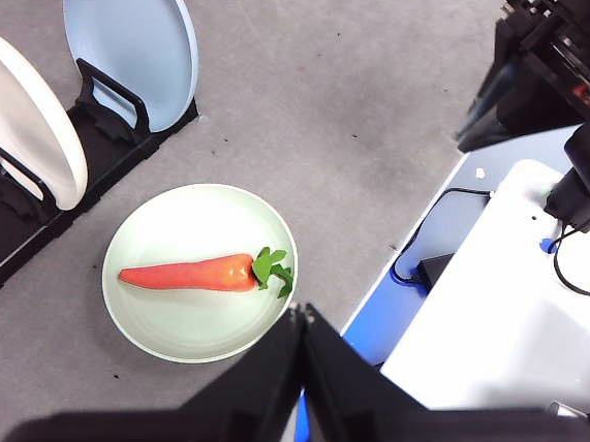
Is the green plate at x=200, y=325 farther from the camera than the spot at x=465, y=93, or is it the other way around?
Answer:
The spot at x=465, y=93
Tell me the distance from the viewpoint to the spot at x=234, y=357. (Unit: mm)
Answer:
~476 mm
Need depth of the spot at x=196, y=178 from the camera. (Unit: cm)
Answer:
~57.1 cm
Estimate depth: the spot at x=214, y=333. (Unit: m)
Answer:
~0.475 m
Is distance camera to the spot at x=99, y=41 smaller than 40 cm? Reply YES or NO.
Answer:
NO
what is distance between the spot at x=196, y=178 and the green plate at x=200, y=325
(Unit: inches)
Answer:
~7.3 in
